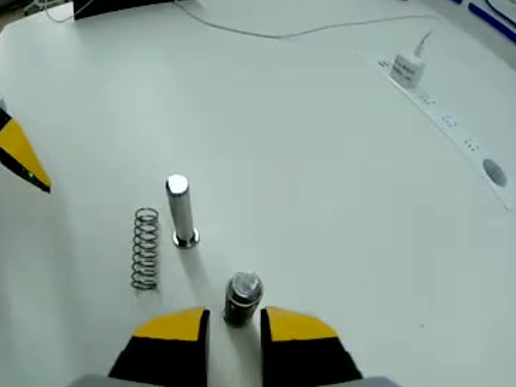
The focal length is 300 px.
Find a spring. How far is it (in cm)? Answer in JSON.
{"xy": [145, 247], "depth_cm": 18.0}
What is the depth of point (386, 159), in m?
0.247
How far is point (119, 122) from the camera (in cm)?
25.9
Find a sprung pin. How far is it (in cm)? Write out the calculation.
Position in the image: (243, 298)
Endpoints: (225, 293), (258, 304)
Size in pixels = √((258 − 225)² + (304 − 293)²) = 35 px
Actual size ≈ 1.4 cm
Distance = focal length × actual size ÷ size in pixels = 300 × 1.4 ÷ 35 = 12.0 cm
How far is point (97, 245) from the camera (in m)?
0.179
